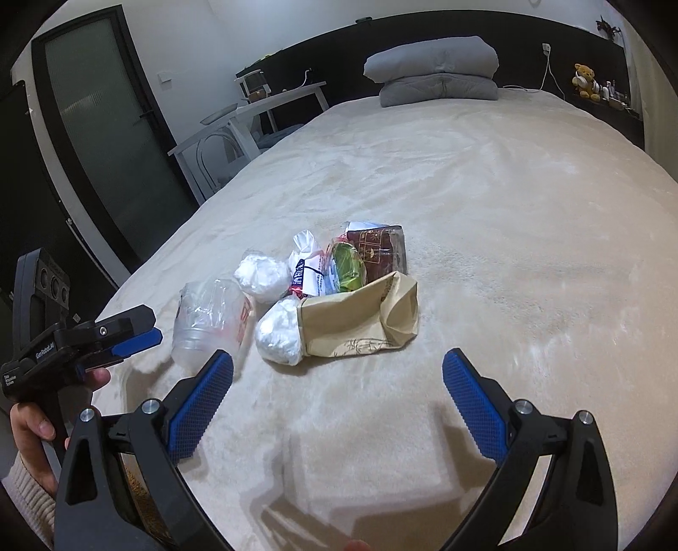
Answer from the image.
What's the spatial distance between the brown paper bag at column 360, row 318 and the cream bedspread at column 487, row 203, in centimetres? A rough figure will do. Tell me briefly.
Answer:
Best guess: 22 centimetres.
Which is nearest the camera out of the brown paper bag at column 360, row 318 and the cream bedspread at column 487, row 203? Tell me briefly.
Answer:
The brown paper bag, by the look of it.
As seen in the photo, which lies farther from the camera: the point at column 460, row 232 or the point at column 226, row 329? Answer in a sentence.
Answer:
The point at column 460, row 232, it's more distant.
